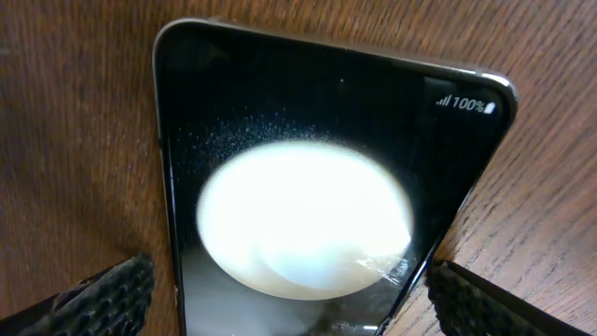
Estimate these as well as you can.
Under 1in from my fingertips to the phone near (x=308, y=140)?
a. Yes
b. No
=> b
